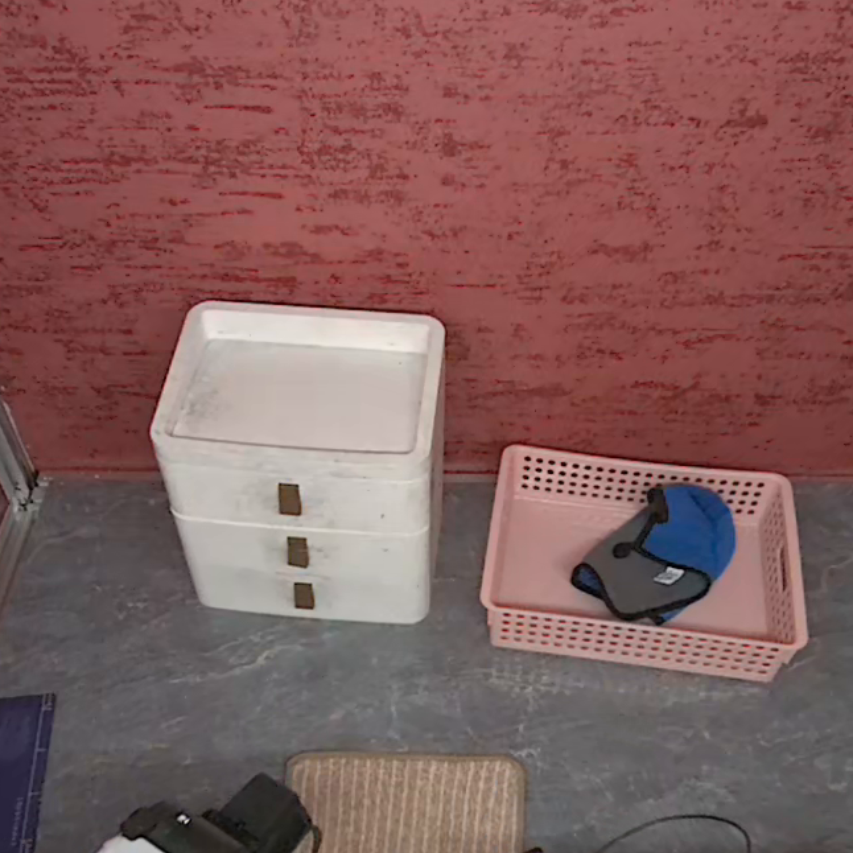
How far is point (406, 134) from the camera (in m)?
0.913
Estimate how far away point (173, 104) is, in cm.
89.6
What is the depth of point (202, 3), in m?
0.828
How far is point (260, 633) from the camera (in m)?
1.082
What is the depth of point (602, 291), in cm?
105.5
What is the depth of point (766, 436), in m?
1.224
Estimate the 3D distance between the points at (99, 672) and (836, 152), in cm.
92.7
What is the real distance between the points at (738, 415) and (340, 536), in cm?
54.6
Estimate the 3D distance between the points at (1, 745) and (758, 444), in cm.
96.1
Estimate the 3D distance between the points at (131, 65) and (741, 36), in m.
0.548
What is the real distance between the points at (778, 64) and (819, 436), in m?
0.496
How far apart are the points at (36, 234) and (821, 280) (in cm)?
84.3
